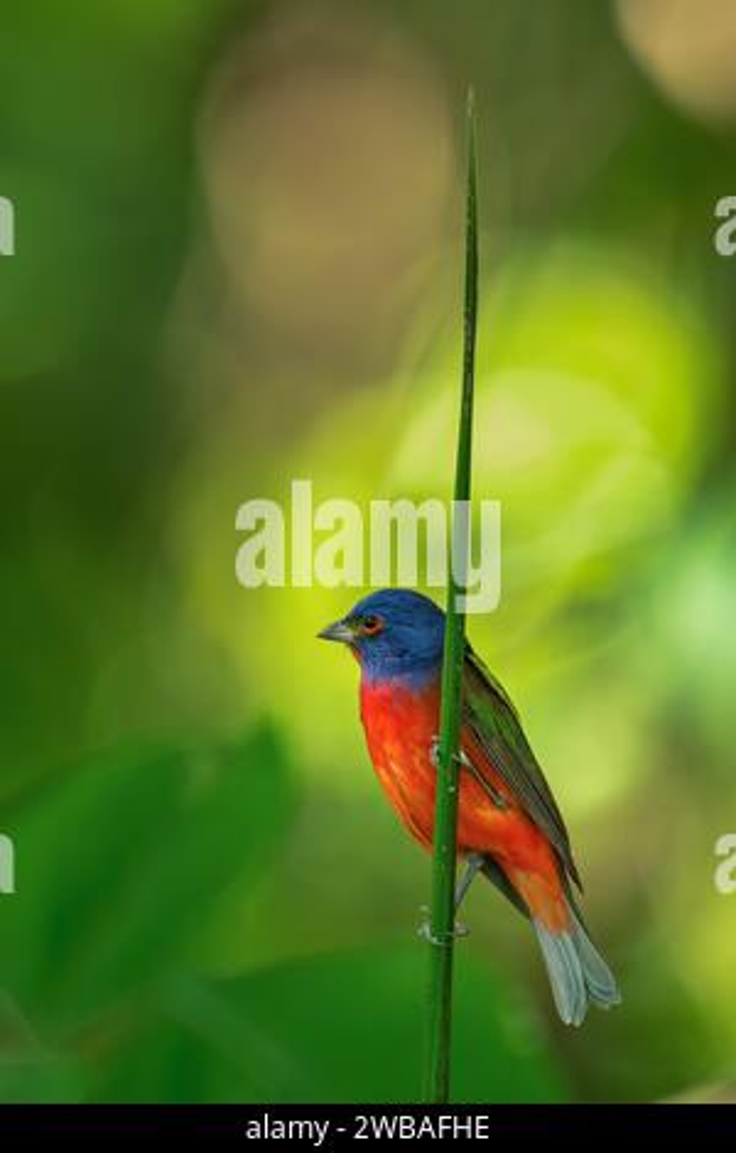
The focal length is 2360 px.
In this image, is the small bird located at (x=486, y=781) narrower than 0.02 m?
no
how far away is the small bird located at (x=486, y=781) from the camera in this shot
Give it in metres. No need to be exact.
0.70 m
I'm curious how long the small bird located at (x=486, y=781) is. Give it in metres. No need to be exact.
0.14 m
